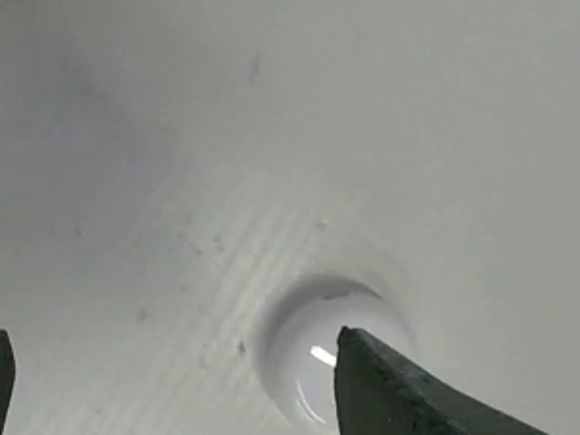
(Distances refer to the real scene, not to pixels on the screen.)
Question: What is the direct line distance between the spot at pixel (105, 43) and the spot at pixel (327, 246)? Use a full sentence.
Answer: The spot at pixel (105, 43) and the spot at pixel (327, 246) sit about 3.7 in from each other.

Question: Which of the spot at pixel (331, 391) and the spot at pixel (526, 347) is at the greater distance from the camera? Use a full sentence.
Answer: Between the spot at pixel (331, 391) and the spot at pixel (526, 347), the one lying at greater depth is the spot at pixel (526, 347).

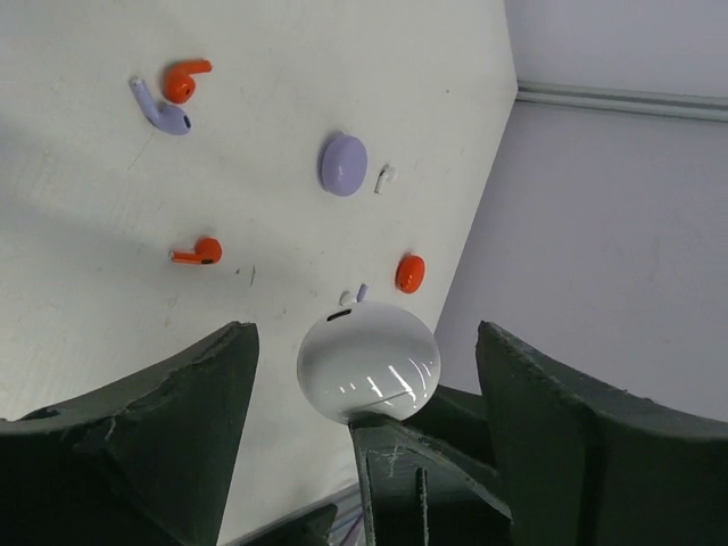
Question: What is the direct line distance between the spot at pixel (289, 206) and the spot at pixel (414, 488)? Use a full sentence.
Answer: The spot at pixel (289, 206) and the spot at pixel (414, 488) sit about 9.0 in from each other.

Question: Which of the spot at pixel (575, 527) and the spot at pixel (209, 258) is at the greater distance from the camera? Use a full sentence.
Answer: Between the spot at pixel (575, 527) and the spot at pixel (209, 258), the one lying at greater depth is the spot at pixel (209, 258).

